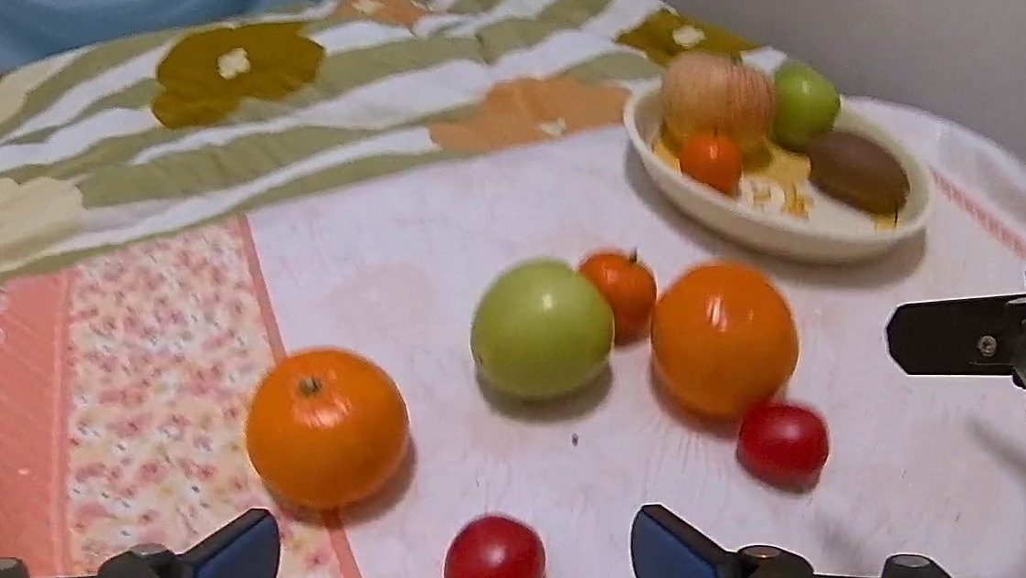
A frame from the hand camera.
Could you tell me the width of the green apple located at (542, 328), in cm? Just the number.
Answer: 5.6
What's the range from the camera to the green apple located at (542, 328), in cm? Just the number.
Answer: 24.7
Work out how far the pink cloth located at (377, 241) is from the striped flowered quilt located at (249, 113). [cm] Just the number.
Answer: 58.5
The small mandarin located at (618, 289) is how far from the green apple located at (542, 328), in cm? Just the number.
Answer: 5.1
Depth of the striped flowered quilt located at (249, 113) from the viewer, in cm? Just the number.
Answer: 82.1
